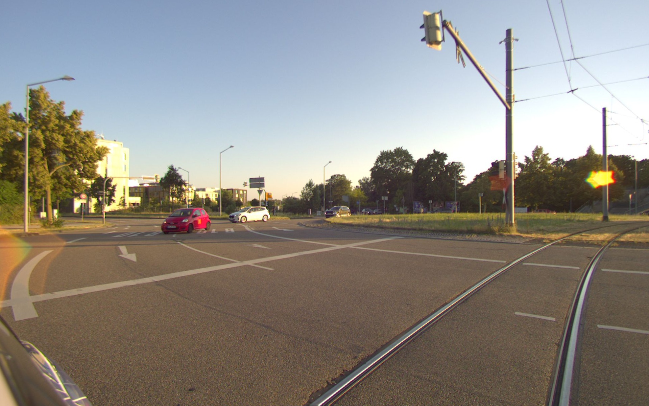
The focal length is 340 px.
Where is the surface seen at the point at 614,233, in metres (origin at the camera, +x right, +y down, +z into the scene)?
(11.87, 1.25, 13.55)

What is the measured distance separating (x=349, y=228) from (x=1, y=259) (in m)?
14.5

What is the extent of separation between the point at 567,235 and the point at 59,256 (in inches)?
699

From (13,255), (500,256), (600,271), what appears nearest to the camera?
(600,271)

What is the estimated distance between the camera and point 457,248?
33.3ft

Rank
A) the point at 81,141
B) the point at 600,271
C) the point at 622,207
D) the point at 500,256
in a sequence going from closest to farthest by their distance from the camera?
1. the point at 600,271
2. the point at 500,256
3. the point at 81,141
4. the point at 622,207

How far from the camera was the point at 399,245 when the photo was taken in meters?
11.1

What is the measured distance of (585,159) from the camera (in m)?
61.1

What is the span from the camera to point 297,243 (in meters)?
12.3

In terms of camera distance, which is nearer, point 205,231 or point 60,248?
point 60,248

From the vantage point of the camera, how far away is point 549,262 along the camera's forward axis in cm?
751

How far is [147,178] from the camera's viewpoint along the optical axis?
43.4 meters

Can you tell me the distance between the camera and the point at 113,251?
11217 mm

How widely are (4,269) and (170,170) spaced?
72.0 meters

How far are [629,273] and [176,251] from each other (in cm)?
1124

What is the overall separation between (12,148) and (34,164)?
2.55 meters

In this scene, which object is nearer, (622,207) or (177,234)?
(177,234)

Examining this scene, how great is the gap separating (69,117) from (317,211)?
52152 mm

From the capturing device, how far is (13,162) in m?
26.0

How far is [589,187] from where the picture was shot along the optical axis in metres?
59.3

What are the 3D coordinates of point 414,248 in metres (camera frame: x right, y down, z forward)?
(2.89, 1.39, 10.23)

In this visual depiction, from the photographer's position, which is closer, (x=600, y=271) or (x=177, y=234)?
(x=600, y=271)

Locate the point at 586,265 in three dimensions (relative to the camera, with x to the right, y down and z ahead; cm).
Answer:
(570, 131, 720)
